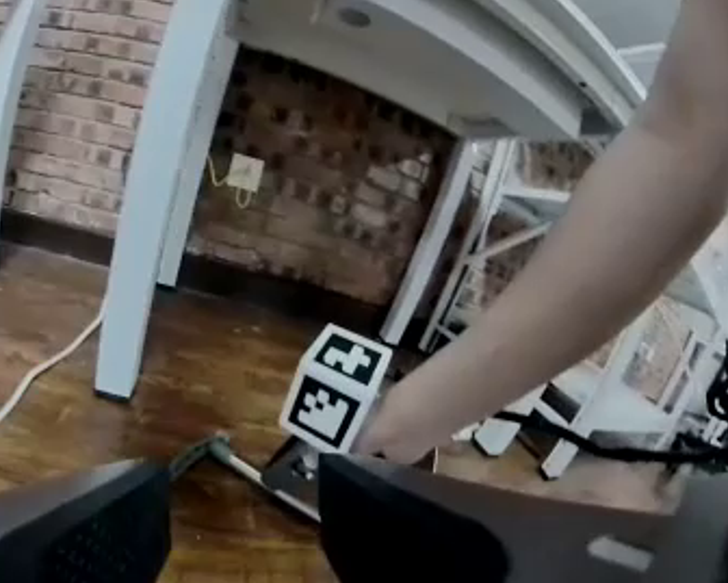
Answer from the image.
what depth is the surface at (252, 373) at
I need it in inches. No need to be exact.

22 inches

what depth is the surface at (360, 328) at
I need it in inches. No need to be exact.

42 inches

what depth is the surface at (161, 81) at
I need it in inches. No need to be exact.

9 inches

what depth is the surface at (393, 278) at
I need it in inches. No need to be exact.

42 inches

